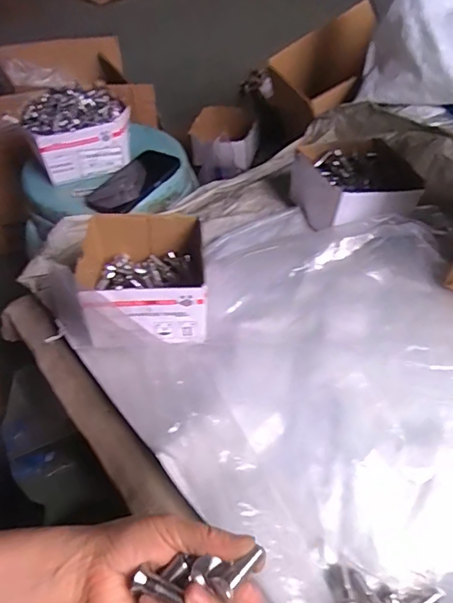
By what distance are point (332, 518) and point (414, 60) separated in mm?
758

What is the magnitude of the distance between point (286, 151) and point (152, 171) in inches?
10.18

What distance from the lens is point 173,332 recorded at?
1.743 ft

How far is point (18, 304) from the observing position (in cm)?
65.8

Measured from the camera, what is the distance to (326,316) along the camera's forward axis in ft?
1.772

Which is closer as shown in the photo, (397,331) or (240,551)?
(240,551)

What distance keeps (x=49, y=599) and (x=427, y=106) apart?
89.4 cm

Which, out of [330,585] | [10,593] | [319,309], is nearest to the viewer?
[10,593]

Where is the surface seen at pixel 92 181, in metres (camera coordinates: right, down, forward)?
(-0.222, -0.196, 0.826)

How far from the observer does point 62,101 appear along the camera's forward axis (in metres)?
0.814

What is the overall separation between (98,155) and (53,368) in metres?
0.398

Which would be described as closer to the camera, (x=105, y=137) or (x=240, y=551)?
(x=240, y=551)

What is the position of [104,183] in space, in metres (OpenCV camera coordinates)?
(-0.204, -0.193, 0.828)

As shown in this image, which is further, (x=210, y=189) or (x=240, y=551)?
(x=210, y=189)

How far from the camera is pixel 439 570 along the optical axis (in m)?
0.384

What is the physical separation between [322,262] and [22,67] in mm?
1308

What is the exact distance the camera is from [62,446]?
0.783m

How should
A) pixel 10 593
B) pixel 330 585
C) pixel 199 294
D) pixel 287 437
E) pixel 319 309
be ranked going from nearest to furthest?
pixel 10 593 → pixel 330 585 → pixel 287 437 → pixel 199 294 → pixel 319 309

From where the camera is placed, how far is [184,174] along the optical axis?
2.754 feet

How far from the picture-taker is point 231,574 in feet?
0.832

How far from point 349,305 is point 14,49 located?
1.335 meters

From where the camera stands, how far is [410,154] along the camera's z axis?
0.757 meters

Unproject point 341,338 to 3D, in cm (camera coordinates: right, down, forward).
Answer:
(13.1, 4.3, 52.8)
